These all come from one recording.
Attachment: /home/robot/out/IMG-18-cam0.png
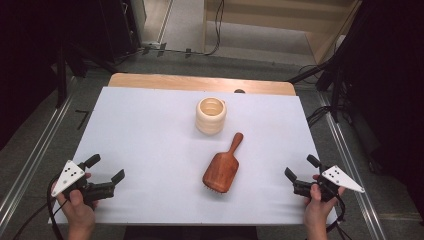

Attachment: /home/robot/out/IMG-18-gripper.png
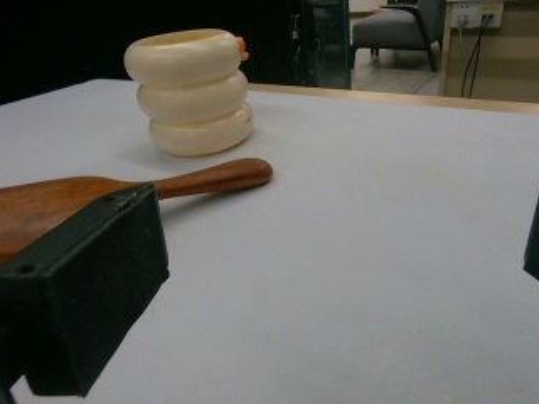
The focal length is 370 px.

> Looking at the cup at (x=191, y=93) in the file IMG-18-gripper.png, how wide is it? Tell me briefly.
Probably around 4 in.
